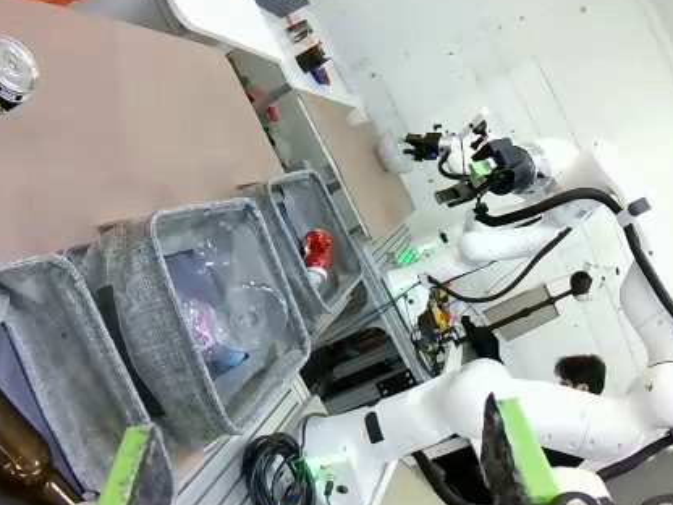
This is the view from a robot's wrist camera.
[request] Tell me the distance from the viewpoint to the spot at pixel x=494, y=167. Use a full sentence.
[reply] Measured from the camera, the spot at pixel x=494, y=167 is 94.7 cm away.
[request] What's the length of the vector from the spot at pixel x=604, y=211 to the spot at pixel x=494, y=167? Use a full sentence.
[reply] The distance separating the spot at pixel x=604, y=211 and the spot at pixel x=494, y=167 is roughly 255.1 cm.
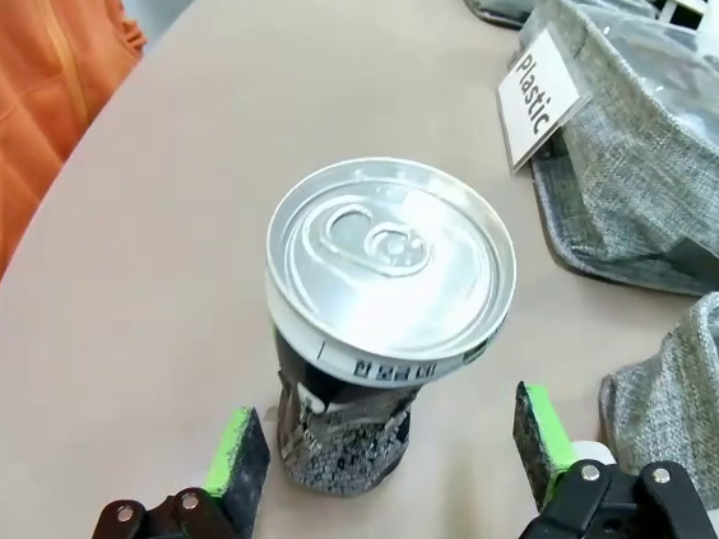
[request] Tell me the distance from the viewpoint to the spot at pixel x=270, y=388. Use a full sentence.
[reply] Measured from the camera, the spot at pixel x=270, y=388 is 20.6 cm away.
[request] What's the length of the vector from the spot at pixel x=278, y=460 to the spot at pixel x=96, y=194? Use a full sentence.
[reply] The distance separating the spot at pixel x=278, y=460 and the spot at pixel x=96, y=194 is roughly 20.8 cm.
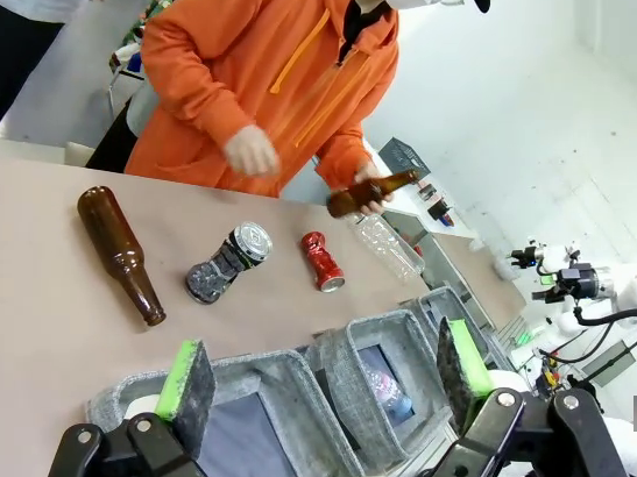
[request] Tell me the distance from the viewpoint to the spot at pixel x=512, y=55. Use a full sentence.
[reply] Measured from the camera, the spot at pixel x=512, y=55 is 259.5 cm away.
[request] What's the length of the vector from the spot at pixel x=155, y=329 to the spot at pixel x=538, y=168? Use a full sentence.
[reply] The distance separating the spot at pixel x=155, y=329 and the spot at pixel x=538, y=168 is roughly 330.2 cm.
